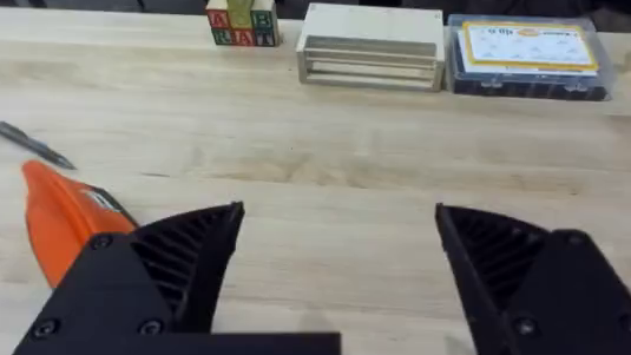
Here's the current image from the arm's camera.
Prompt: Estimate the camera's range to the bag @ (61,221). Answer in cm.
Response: The camera is 36.9 cm from the bag @ (61,221).

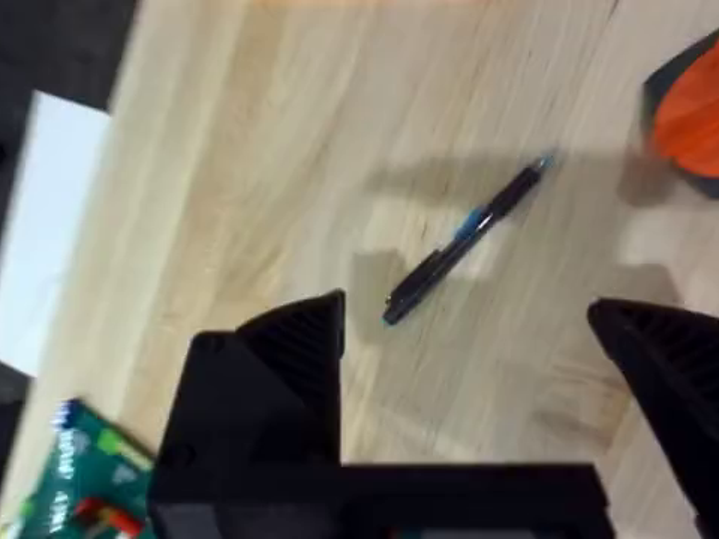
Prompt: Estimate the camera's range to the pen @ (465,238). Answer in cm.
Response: The camera is 33.5 cm from the pen @ (465,238).

